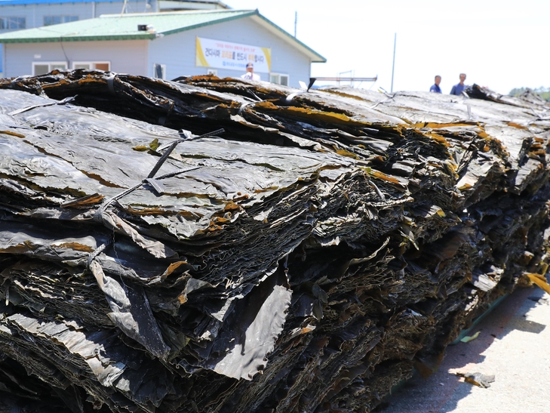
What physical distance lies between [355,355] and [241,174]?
50.9 inches

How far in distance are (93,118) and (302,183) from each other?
1432mm

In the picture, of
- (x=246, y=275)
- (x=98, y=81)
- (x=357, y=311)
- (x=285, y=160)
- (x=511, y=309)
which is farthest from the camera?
(x=511, y=309)

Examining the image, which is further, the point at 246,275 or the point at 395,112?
the point at 395,112

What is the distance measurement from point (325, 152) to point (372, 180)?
33 centimetres

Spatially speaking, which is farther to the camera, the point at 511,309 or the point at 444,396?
the point at 511,309

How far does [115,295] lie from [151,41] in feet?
60.8

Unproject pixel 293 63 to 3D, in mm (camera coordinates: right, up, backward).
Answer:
(739, 5873, -25556)

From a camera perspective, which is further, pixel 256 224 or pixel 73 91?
pixel 73 91

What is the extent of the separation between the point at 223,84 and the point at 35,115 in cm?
134

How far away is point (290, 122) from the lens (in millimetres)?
3468

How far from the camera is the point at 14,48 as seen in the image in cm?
2182

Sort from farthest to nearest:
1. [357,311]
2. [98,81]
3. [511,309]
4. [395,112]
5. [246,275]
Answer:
[511,309] → [395,112] → [98,81] → [357,311] → [246,275]

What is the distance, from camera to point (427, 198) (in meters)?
3.34

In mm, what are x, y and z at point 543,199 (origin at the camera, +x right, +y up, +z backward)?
(2538, 64, -5952)

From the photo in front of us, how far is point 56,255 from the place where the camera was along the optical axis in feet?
6.24

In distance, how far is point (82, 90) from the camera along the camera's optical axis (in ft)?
12.7

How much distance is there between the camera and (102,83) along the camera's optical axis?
12.3 ft

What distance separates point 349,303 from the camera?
2859 millimetres

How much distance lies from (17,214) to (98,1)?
38.2 meters

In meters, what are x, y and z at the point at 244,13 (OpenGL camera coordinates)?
(-1.08, 6.91, -22.26)

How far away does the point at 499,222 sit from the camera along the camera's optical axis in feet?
15.9

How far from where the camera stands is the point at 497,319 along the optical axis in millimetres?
5718
